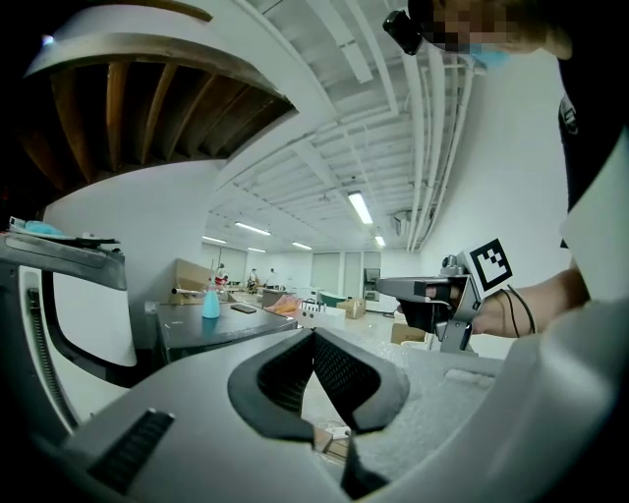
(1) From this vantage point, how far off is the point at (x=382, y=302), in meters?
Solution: 5.221 m
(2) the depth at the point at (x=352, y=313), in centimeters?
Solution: 469.7 cm
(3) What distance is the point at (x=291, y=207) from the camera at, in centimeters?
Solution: 351.8 cm
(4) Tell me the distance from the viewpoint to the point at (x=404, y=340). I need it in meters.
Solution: 2.165 m
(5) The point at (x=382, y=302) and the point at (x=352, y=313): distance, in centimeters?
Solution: 147.7 cm
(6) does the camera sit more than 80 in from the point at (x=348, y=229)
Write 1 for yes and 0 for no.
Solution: 1
